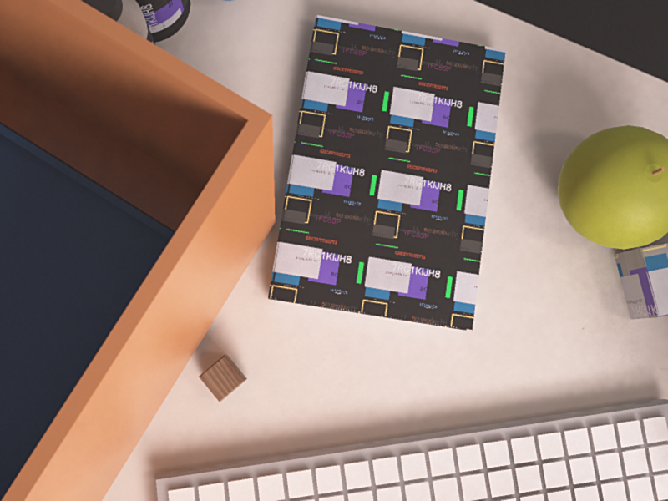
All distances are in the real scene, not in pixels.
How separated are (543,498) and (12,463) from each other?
0.339m

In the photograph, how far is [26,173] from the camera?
393 millimetres

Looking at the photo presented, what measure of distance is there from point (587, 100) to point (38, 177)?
393 mm

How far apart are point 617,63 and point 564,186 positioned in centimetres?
13.4

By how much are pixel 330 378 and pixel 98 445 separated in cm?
18.7

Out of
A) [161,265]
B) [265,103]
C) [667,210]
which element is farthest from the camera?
[265,103]

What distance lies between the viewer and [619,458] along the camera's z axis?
0.450 m

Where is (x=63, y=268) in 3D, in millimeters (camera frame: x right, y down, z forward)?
(-164, 11, 398)

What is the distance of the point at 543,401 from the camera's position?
46.6 centimetres

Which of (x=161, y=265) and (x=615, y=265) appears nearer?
(x=161, y=265)

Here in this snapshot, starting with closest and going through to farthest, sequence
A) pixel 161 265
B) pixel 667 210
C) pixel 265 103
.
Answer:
pixel 161 265 < pixel 667 210 < pixel 265 103

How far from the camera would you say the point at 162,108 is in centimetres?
30.9

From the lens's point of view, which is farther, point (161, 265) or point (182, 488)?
point (182, 488)

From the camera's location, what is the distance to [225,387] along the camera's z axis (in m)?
0.428

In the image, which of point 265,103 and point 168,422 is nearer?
point 168,422

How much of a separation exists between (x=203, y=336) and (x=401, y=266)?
14.4 centimetres

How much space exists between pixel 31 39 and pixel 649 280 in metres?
0.405

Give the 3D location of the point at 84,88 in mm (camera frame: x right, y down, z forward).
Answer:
(-140, -91, 368)

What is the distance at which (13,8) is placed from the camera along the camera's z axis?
0.954ft

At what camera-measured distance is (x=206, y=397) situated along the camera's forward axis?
44.7 centimetres

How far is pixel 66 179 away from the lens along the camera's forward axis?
39.7cm

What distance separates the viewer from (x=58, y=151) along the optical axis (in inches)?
18.09

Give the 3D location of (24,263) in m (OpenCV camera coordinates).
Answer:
(-0.186, 0.008, 0.395)
